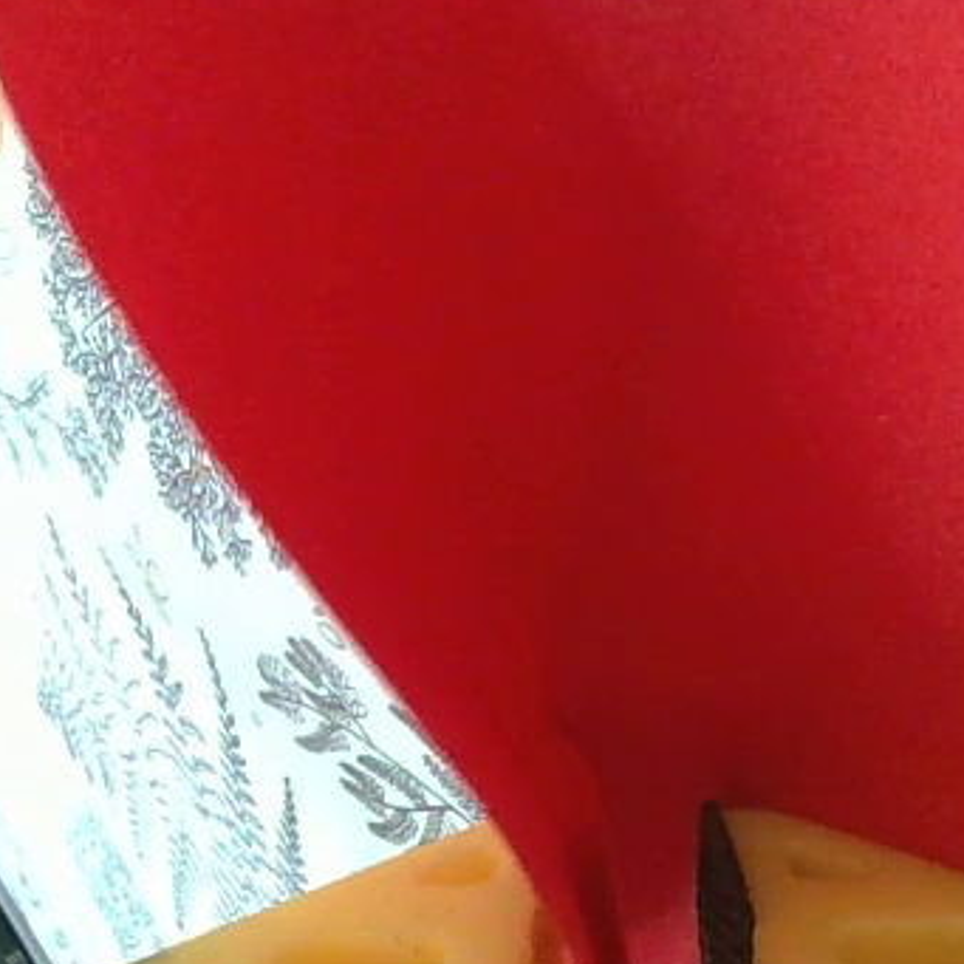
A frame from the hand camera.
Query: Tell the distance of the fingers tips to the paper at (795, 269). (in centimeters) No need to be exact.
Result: Looks like 5 centimeters.
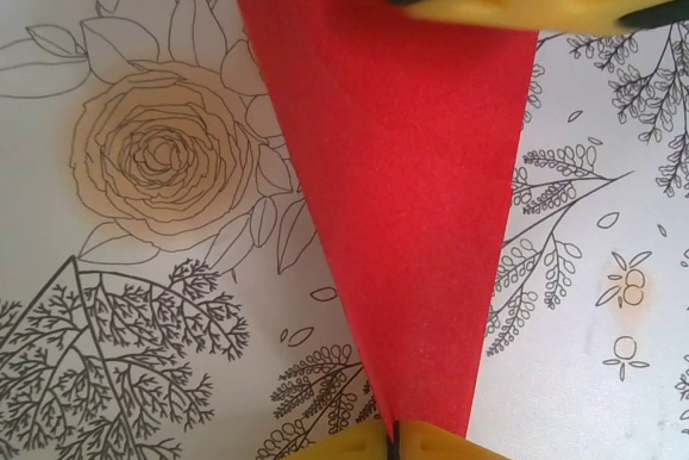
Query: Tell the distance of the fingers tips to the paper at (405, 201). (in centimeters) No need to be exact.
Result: Looks like 5 centimeters.
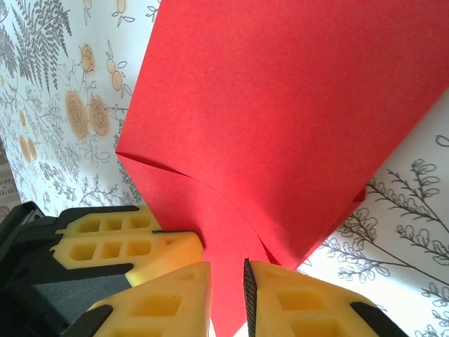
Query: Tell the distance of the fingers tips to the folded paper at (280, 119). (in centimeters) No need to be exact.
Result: Looks like 5 centimeters.
